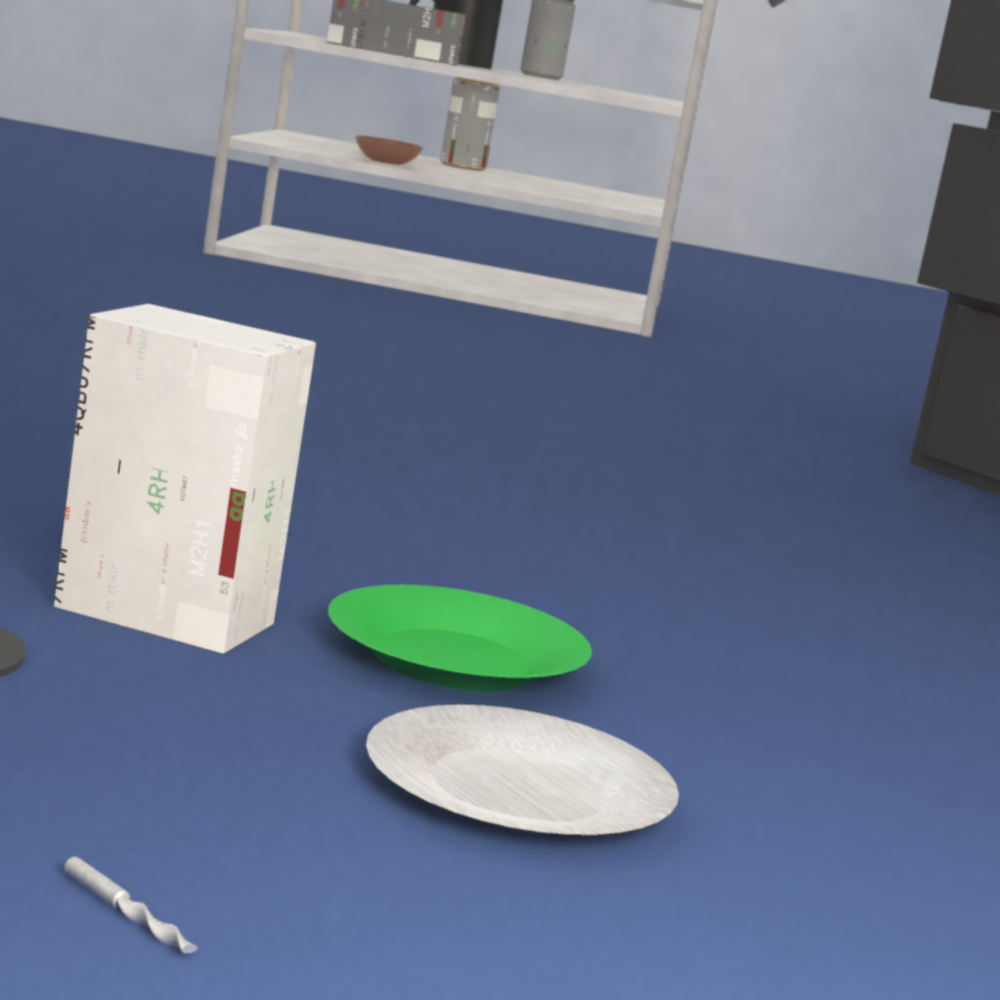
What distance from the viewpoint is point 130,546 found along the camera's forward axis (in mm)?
1033

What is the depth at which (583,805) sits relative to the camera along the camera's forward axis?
35.47 inches

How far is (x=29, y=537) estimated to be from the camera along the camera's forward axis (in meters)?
1.17

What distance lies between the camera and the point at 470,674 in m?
1.01

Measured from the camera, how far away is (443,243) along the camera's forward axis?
10.089ft

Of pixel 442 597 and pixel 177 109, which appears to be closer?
pixel 442 597

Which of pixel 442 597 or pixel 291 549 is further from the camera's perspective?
pixel 291 549

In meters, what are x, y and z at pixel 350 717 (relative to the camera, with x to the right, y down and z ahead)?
(-0.076, 0.111, 0.971)

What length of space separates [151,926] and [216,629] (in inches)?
12.86

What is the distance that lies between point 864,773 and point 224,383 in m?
0.40

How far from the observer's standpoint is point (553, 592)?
125.2 centimetres

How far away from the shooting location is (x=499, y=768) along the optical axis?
3.044 feet

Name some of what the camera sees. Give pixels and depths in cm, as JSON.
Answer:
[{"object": "box", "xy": [182, 475], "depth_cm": 101.6}]

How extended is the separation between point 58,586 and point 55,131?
2.93 meters

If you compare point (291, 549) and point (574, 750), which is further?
point (291, 549)

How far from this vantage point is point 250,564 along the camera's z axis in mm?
1035

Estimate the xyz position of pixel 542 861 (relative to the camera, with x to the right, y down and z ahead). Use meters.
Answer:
(0.019, 0.160, 0.842)

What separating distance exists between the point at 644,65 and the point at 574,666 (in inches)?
112.41
